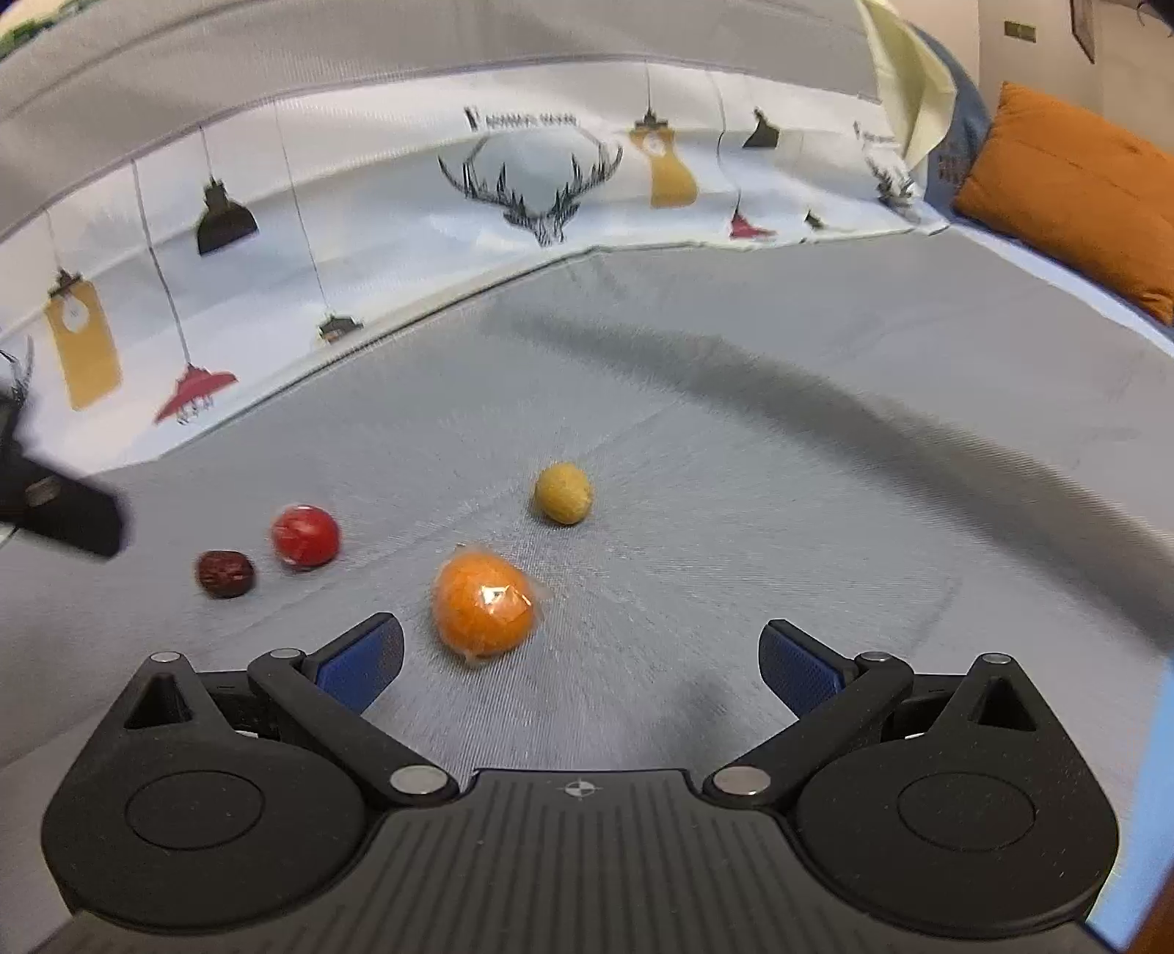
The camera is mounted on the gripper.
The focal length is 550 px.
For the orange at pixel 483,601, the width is 0.035 metres.
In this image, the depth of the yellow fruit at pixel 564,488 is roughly 0.236 metres.
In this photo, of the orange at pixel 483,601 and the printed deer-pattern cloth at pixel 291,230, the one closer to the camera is the orange.
